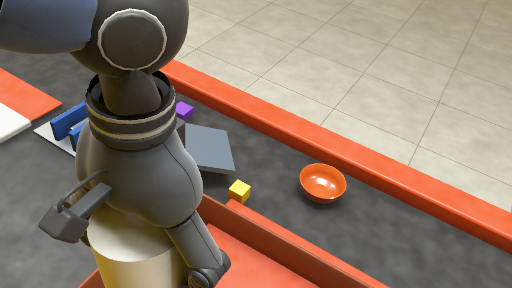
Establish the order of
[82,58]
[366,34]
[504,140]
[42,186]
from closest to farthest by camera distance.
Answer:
[82,58]
[42,186]
[504,140]
[366,34]

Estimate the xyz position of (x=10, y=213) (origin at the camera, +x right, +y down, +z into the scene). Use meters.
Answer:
(-0.555, 0.157, 0.927)

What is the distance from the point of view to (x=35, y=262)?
84.7 centimetres

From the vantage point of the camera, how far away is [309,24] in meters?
3.780

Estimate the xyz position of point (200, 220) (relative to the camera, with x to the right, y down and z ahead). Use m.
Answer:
(-0.045, 0.063, 0.336)

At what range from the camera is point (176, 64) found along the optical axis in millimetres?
1359

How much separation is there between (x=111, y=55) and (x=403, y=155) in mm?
2558

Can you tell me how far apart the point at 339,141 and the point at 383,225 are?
0.869 feet

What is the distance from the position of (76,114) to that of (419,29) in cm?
366.6

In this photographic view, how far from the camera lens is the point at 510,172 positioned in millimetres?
2557

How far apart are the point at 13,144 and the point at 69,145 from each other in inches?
5.86

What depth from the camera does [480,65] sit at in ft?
11.646

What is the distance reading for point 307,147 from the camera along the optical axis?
1158mm

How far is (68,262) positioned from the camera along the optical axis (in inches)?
33.67

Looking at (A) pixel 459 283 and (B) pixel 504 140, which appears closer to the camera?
(A) pixel 459 283

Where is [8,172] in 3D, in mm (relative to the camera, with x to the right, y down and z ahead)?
(-611, 70, 1013)

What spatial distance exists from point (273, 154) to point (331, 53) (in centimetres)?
246.3

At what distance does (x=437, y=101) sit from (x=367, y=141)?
0.828 meters

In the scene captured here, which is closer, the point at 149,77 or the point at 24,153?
the point at 149,77

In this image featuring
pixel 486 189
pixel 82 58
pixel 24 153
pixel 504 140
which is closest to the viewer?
pixel 82 58

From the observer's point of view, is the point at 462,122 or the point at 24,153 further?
the point at 462,122

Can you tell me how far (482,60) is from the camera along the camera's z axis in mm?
3622

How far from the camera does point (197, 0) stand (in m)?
3.900
